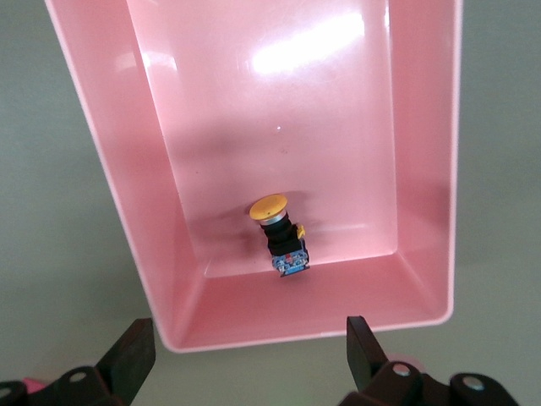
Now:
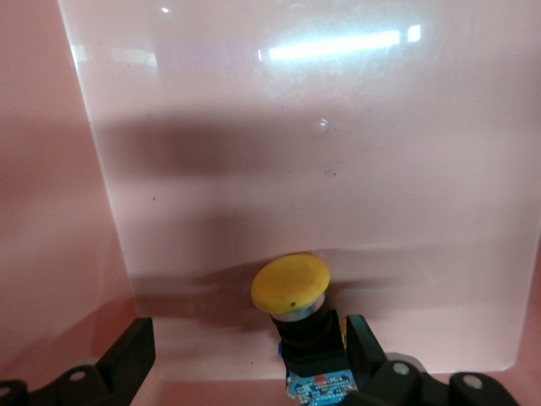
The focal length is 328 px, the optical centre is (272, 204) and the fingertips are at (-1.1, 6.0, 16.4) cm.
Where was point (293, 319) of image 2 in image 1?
[270, 223]
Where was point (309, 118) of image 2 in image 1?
[271, 125]
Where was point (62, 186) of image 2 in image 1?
[154, 168]
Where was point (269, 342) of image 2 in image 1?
[262, 248]
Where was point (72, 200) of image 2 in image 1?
[158, 175]
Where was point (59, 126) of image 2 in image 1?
[150, 138]
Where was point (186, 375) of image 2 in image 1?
[218, 273]
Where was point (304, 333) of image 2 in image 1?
[276, 230]
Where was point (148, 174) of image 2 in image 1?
[192, 159]
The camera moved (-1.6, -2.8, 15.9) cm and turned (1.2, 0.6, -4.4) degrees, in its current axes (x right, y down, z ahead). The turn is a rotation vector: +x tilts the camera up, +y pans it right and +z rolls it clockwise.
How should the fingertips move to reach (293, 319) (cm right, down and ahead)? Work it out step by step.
Match in image 1: (270, 223)
Lens distortion: small
Corrected for the turn = (270, 223) rotated by (-1.2, -0.6, 4.4) degrees = (265, 230)
Disparity in y = 230 - 319 = -89 px
Pixels from centre = 230 - 204 = 26 px
Depth = (focal length * move down - pixels from centre * move ahead) / disparity = (328 * (-2.8) - 26 * 15.9) / (-89) = (-918.4 - 413.4) / (-89) = -1331.8 / (-89) = 15.0 cm
Right of the camera = (x - centre x) * depth / focal length = (293 - 272) * 15.0 / 328 = 1.0 cm
Down from the camera = (y - centre y) * depth / focal length = (319 - 204) * 15.0 / 328 = 5.3 cm
Offset = (right, down, depth) - fingertips = (1.0, 5.3, 15.0) - (-1.1, 6.0, 16.4) = (2.1, -0.7, -1.4) cm
If I closed now, would that point be between the fingertips? maybe
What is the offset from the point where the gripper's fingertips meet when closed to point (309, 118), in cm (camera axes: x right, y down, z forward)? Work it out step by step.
Match in image 1: (271, 125)
Lens distortion: small
Corrected for the turn = (271, 125) rotated by (-1.2, -0.6, 4.4) degrees = (273, 132)
Disparity in x = 273 - 309 = -36 px
Pixels from centre = 273 - 272 = 1 px
Depth = (focal length * move right - pixels from centre * move ahead) / disparity = (328 * (-1.6) - 1 * 15.9) / (-36) = (-524.8 - 15.9) / (-36) = -540.7 / (-36) = 15.0 cm
Right of the camera = (x - centre x) * depth / focal length = (309 - 272) * 15.0 / 328 = 1.7 cm
Down from the camera = (y - centre y) * depth / focal length = (118 - 204) * 15.0 / 328 = -3.9 cm
Offset = (right, down, depth) - fingertips = (1.7, -3.9, 15.0) - (-1.1, 6.0, 16.4) = (2.8, -9.9, -1.4) cm
If I closed now, would that point be between the fingertips? no
